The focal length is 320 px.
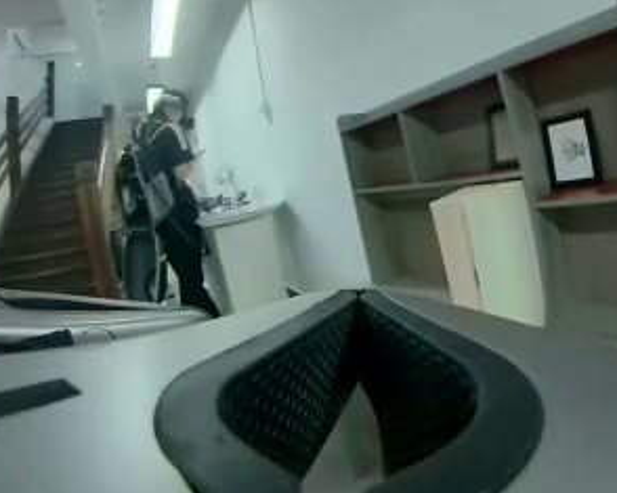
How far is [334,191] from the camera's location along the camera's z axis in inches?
51.10

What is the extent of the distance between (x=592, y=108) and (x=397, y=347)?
24.45 inches

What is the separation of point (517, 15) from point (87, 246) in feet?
8.743

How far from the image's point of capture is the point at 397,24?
2.331 ft

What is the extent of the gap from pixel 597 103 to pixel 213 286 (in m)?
1.825

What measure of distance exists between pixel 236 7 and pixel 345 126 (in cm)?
157.8

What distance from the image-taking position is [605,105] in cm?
37.2

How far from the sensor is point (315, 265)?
1660 millimetres

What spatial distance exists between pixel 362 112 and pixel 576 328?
856 mm

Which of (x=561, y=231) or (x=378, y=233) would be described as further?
(x=378, y=233)

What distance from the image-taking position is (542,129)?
490 millimetres

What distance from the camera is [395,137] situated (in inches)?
34.71

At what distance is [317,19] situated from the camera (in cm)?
103.1

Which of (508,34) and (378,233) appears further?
(378,233)

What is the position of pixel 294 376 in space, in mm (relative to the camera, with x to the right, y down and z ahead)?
(-4, 35, 89)

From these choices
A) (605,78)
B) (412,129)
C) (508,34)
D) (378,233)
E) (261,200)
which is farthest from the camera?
(261,200)

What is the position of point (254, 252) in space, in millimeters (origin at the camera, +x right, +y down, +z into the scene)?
(-243, 32, 1516)

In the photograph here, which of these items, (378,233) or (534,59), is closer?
(534,59)

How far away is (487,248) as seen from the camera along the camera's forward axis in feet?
1.563

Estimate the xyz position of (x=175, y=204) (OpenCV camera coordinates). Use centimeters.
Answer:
(-62.9, -17.1, 149.9)

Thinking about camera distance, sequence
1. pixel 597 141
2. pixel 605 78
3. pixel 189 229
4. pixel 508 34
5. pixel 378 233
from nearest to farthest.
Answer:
pixel 605 78, pixel 597 141, pixel 508 34, pixel 378 233, pixel 189 229

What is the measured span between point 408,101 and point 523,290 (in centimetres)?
48.6

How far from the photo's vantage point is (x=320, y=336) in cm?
9.9
